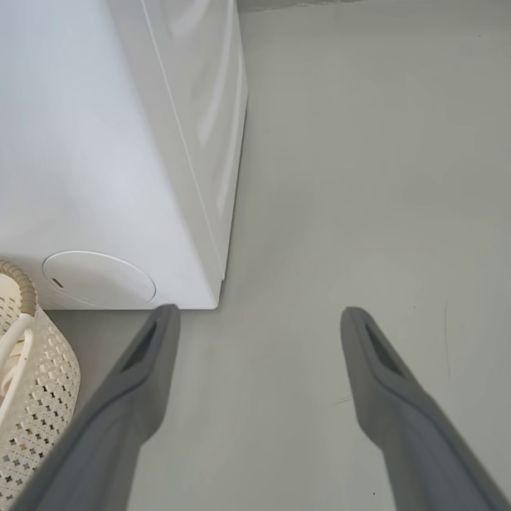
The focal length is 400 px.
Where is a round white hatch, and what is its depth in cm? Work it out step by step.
Position in the image: (97, 278)
Endpoints: (46, 279), (152, 279)
Apparent size = 152 - 46 = 106 px
Actual size ≈ 10.5 cm
Depth = focal length * actual size / apparent size = 400 * 10.5 / 106 = 39.6 cm
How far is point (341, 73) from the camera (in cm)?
65.9
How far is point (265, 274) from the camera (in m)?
0.46
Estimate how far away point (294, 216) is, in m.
0.50
